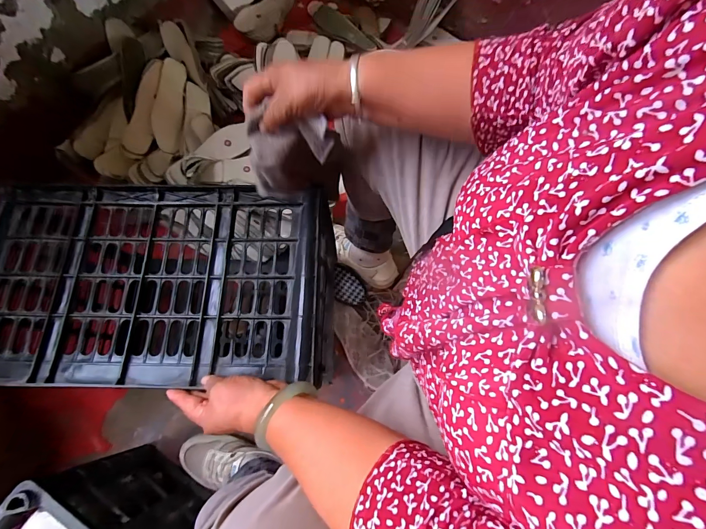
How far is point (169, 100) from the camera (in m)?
0.817
